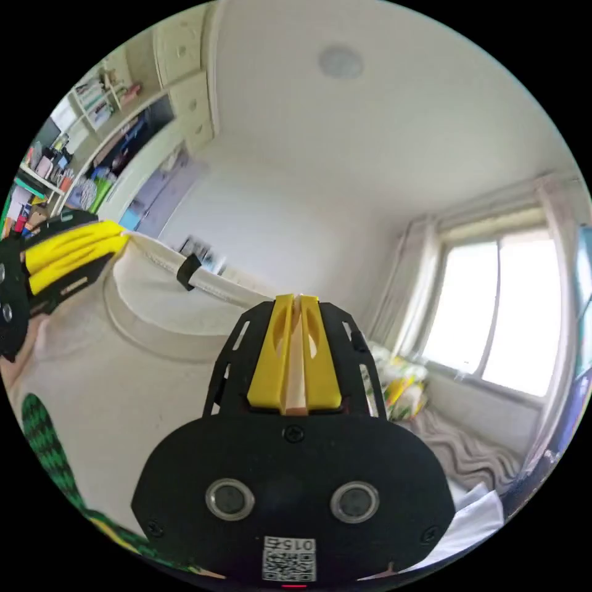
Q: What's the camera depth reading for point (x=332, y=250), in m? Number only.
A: 2.23
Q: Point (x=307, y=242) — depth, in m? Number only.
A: 2.17
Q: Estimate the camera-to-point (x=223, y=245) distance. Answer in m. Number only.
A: 1.95
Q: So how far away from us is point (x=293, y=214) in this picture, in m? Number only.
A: 2.14
